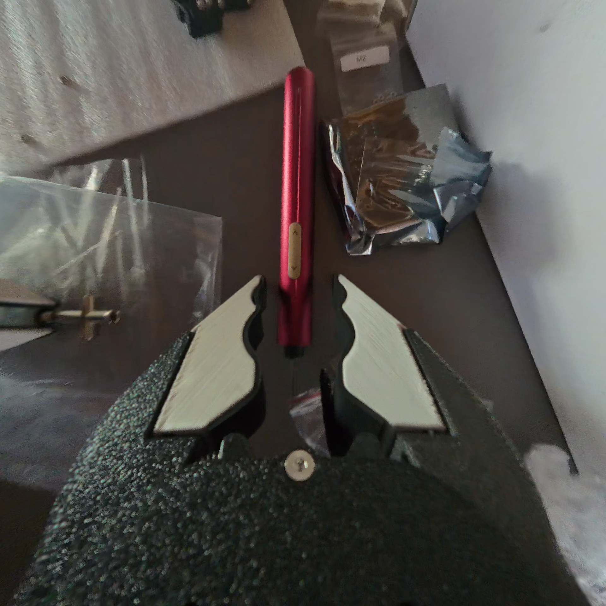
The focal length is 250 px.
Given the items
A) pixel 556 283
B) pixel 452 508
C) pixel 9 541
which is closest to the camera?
pixel 452 508

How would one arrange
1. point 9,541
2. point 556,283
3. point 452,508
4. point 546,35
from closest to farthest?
point 452,508
point 546,35
point 556,283
point 9,541

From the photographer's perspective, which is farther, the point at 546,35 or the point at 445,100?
the point at 445,100

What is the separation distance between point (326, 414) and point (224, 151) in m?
0.175

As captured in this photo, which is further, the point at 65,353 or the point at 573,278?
the point at 65,353

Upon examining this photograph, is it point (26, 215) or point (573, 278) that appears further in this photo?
point (26, 215)

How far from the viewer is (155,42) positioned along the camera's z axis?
0.553 ft

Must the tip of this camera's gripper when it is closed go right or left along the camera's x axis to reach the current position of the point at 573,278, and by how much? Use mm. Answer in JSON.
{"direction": "right", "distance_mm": 119}

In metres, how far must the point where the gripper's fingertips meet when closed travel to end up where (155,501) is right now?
0.121

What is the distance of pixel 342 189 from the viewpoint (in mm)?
144

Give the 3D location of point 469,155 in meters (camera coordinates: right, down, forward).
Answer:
(0.081, -0.072, 0.123)

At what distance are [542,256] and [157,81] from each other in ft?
0.812

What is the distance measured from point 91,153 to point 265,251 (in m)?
0.133

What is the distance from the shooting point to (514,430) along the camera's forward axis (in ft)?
0.476

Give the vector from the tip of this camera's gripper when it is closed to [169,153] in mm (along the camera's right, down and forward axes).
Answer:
(-86, -82, 13)

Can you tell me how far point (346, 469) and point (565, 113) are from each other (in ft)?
0.472

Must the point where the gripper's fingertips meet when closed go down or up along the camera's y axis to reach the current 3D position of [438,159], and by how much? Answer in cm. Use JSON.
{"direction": "up", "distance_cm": 5.8}

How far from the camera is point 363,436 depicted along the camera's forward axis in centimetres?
6.0

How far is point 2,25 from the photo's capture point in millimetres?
174

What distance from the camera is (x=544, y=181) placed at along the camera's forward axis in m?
0.110

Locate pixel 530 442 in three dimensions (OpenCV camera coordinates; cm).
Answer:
(12.9, 7.9, 14.5)

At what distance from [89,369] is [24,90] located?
0.628ft

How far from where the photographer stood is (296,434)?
150 millimetres

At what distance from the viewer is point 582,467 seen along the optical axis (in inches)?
5.46

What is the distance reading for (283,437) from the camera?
0.491 ft

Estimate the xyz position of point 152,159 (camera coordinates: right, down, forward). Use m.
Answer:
(-0.098, -0.093, 0.165)

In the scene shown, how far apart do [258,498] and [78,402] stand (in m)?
0.170
